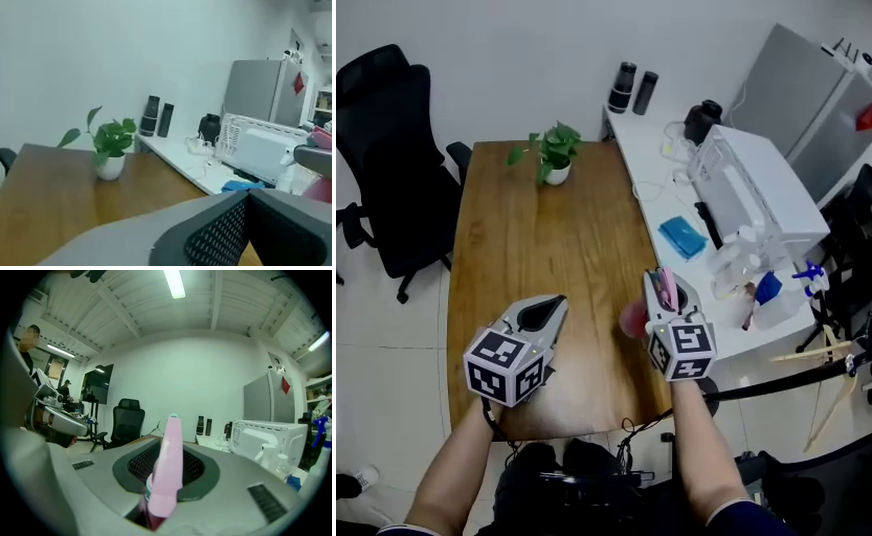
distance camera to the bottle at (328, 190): 0.16 meters
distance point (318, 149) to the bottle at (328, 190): 0.06 meters
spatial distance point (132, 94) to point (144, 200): 0.71 meters
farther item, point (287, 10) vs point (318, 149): point (287, 10)
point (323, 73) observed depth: 2.72 meters
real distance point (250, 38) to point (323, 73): 3.10 meters
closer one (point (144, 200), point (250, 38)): point (144, 200)
